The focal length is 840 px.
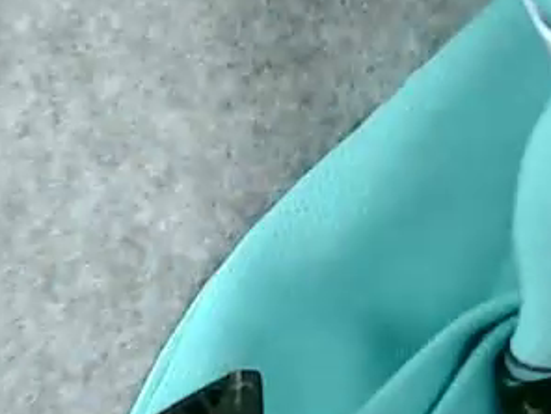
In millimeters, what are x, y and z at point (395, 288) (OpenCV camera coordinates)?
(18, 12, 128)

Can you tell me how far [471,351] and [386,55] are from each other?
0.155 ft

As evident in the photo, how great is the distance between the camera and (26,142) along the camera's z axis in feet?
0.486

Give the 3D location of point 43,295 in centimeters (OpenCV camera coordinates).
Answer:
(-4.2, 1.6, 15.5)

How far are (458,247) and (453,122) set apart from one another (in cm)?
1.9

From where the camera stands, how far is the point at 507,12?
0.123m

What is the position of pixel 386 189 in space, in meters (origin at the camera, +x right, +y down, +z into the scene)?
(0.016, -0.003, 0.125)

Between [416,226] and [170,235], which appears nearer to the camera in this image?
[416,226]

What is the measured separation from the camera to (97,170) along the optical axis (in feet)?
0.482

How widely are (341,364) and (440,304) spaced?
0.018 metres

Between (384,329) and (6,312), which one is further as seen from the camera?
(6,312)

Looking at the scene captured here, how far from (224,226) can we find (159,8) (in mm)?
37

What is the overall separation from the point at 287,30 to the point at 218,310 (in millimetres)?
45

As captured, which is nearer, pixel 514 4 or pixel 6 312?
pixel 514 4

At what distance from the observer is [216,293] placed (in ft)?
0.449

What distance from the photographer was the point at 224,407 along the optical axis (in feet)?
0.384

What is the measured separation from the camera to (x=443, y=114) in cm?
12.2

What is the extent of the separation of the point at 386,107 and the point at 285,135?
18 mm

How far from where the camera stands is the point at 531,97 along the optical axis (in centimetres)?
12.1

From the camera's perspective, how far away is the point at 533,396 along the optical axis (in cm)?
11.6

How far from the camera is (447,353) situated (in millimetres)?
125
